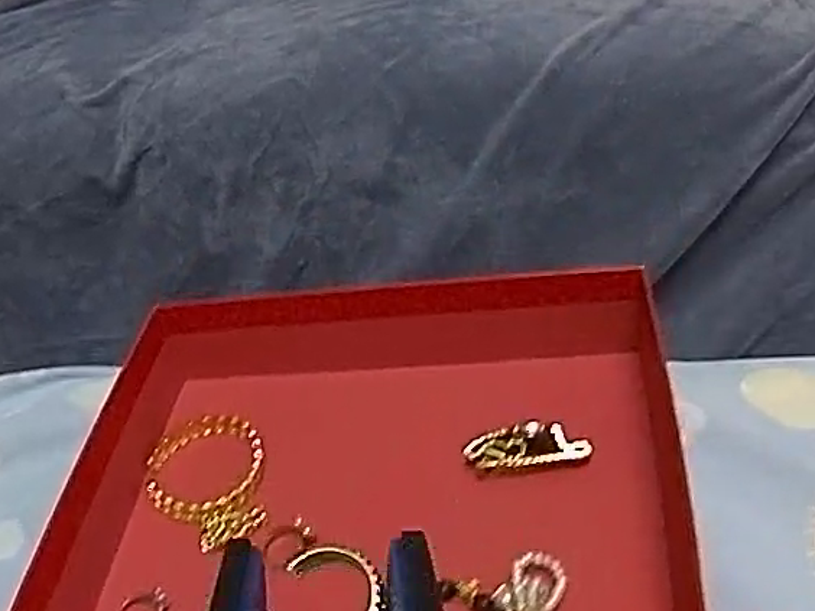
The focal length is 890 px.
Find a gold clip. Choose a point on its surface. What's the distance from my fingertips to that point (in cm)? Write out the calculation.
Where the fingertips would meet: pixel (330, 576), depth ≈ 12.9 cm
Gold clip: pixel (525, 445), depth ≈ 36.5 cm
Ahead = object depth − fingertip depth = 36.5 − 12.9 = 23.6 cm
Right of the fingertips ≈ 8.4 cm
Down from the fingertips ≈ 1.1 cm
Total distance = √(ahead² + right² + down²) = √(23.6² + 8.4² + 1.1²) = 25.1 cm
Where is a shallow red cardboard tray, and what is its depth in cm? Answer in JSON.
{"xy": [364, 387], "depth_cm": 43.1}
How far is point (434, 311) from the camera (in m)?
0.41
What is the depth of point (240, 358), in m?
0.45
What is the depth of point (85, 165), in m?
0.89
